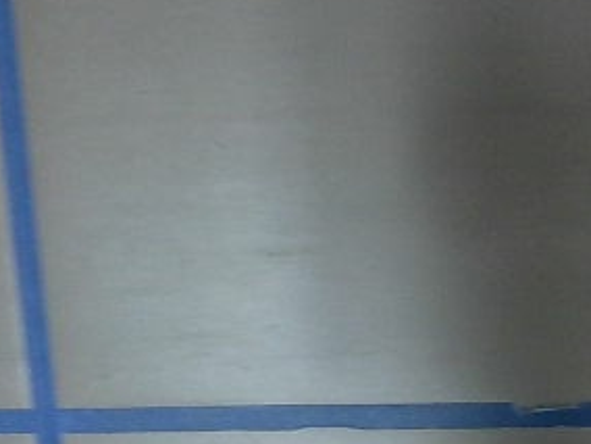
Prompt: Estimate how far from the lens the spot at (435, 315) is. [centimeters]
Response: 34.1 centimeters.

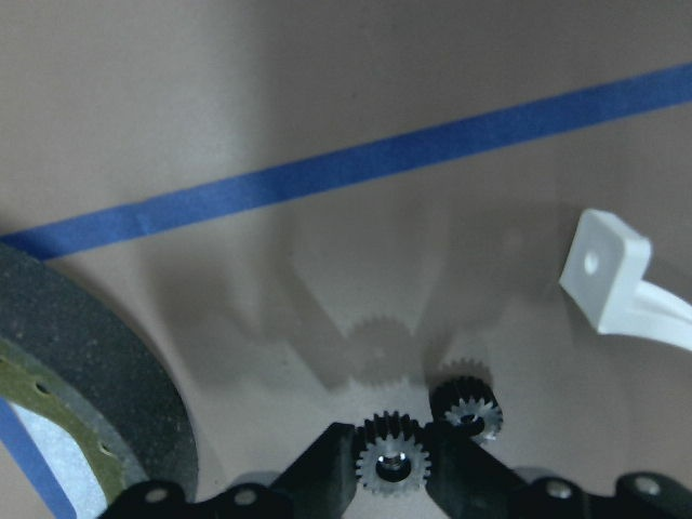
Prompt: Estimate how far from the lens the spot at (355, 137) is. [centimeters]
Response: 13.0 centimeters.

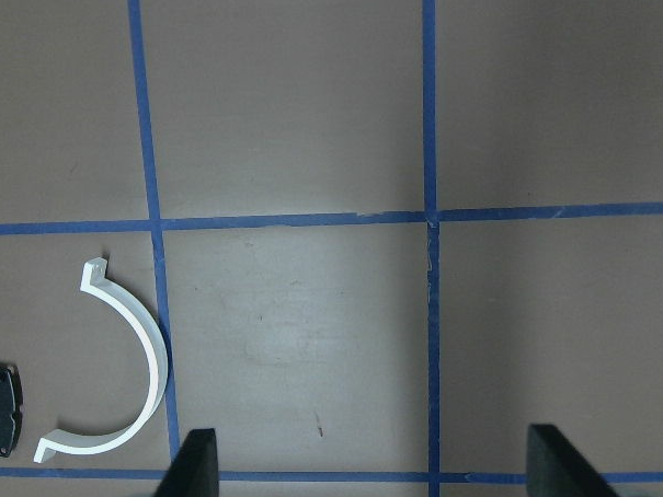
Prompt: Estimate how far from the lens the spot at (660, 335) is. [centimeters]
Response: 43.0 centimeters.

